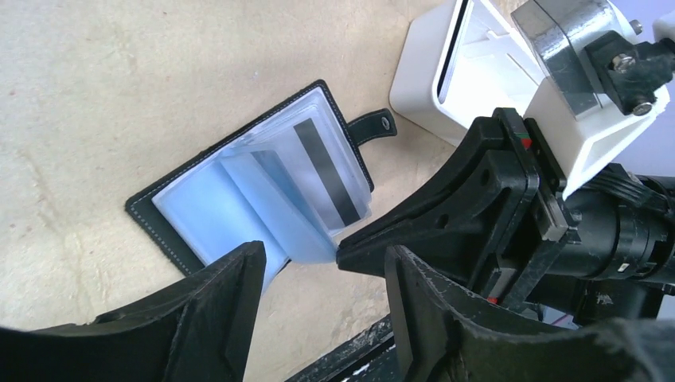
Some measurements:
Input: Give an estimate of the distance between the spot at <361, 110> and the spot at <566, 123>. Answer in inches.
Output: Somewhere around 6.6 inches.
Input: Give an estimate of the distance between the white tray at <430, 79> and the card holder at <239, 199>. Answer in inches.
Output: Somewhere around 6.3 inches.
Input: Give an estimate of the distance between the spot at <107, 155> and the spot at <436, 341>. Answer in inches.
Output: Somewhere around 7.8 inches.
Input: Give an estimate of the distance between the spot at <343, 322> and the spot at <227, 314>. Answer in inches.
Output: Somewhere around 9.0 inches.
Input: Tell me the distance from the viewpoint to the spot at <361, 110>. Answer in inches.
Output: About 11.3 inches from the camera.
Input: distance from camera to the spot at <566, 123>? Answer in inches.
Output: Roughly 5.6 inches.
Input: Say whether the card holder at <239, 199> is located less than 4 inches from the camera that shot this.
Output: no
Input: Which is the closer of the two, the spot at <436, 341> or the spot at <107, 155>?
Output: The spot at <436, 341> is the nearer one.
